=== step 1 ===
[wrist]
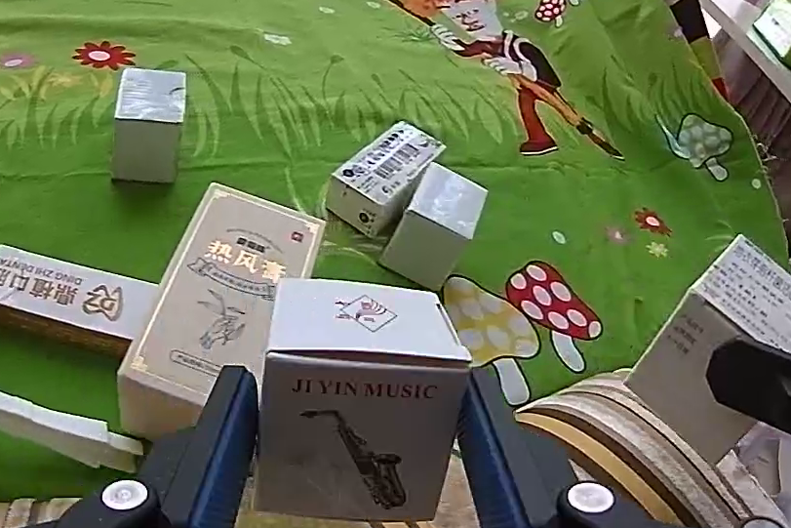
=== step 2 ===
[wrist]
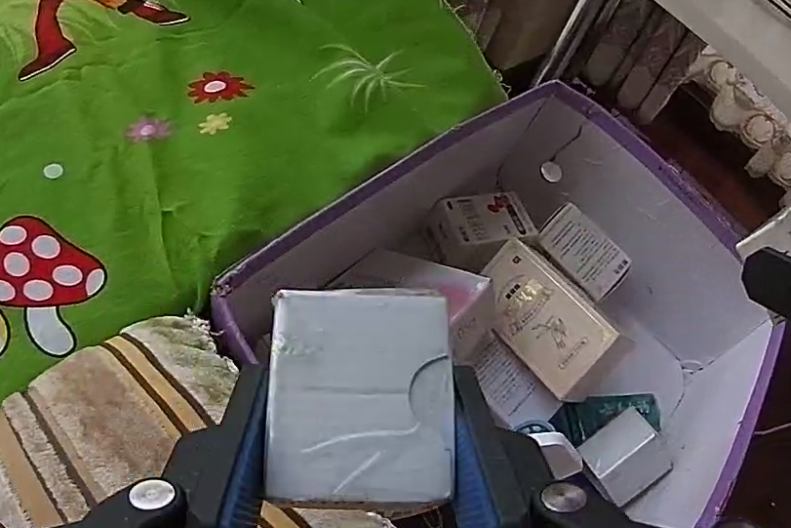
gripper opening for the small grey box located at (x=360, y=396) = 34 mm
